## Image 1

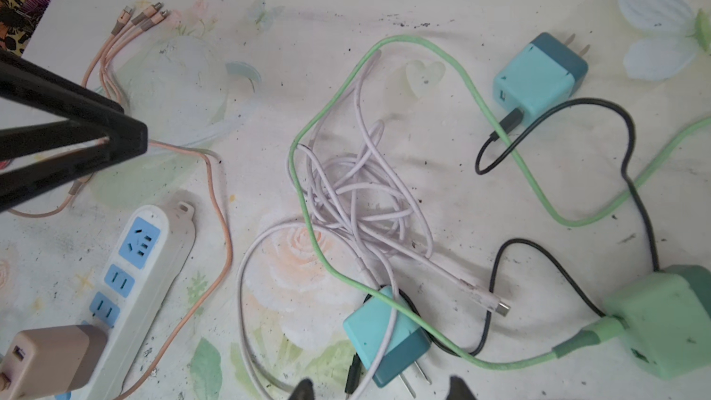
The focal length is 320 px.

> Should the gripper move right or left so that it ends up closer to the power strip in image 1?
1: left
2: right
1
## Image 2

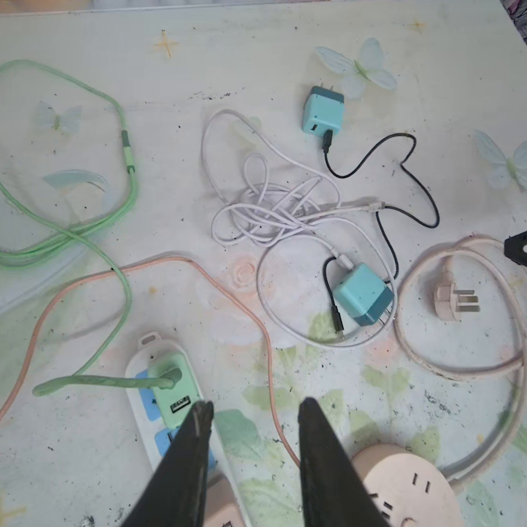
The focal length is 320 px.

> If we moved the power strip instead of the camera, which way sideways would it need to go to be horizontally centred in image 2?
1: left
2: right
1
